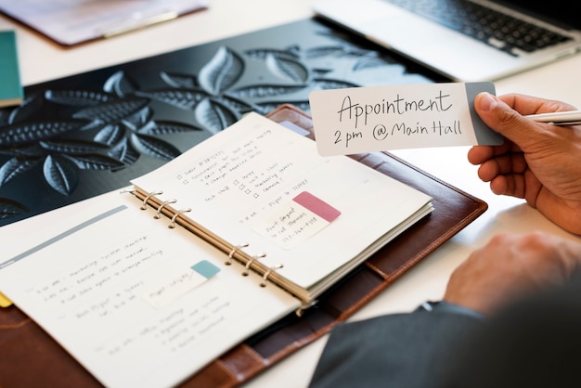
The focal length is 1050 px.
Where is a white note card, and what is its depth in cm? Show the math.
Pixel: (398, 117)
Endpoints: (313, 121), (500, 135)
Size in pixels = √((500 − 313)² + (135 − 121)²) = 188 px
Real size ≈ 10.0 cm
Distance = focal length × real size ÷ size in pixels = 1050 × 10.0 ÷ 188 = 55.9 cm
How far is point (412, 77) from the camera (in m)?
0.69
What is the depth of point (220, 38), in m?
0.76
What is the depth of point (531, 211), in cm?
57.0
